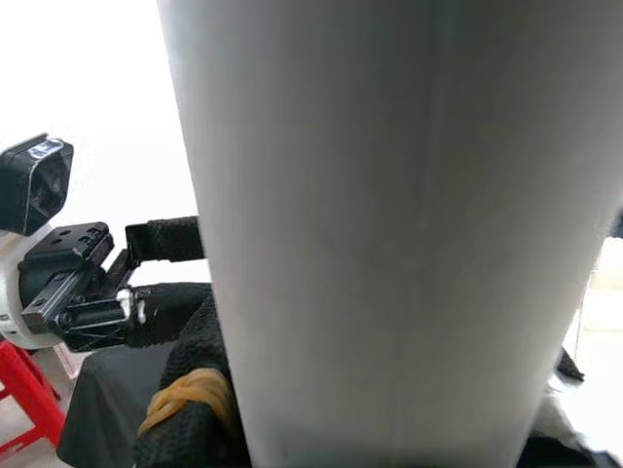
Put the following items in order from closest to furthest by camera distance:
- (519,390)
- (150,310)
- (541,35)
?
(541,35) < (519,390) < (150,310)

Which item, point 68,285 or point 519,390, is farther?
point 68,285

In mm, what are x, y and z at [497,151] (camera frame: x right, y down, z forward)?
(17, -7, 37)

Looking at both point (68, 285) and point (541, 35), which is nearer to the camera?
point (541, 35)

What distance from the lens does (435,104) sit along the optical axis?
36 millimetres

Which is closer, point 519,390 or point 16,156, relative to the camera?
point 519,390

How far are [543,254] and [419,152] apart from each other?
0.02 metres

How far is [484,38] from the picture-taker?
0.03 meters

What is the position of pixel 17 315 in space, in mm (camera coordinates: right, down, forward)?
(-128, 37, 170)

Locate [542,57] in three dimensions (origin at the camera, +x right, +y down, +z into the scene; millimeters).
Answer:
(20, -15, 35)

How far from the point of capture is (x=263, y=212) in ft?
0.15

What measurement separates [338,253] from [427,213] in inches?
0.41

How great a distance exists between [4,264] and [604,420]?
0.674 feet

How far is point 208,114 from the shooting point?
0.04 metres

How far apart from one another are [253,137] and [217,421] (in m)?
0.04

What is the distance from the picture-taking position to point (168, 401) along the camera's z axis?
0.200 feet

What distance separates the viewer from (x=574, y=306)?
5.3cm

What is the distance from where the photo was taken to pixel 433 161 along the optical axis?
1.49 inches

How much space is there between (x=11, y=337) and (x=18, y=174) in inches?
2.80

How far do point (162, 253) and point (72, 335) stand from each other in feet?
0.23

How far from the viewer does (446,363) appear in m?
0.05

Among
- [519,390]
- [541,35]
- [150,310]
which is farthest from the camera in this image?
[150,310]

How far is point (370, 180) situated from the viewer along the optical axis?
0.04 metres
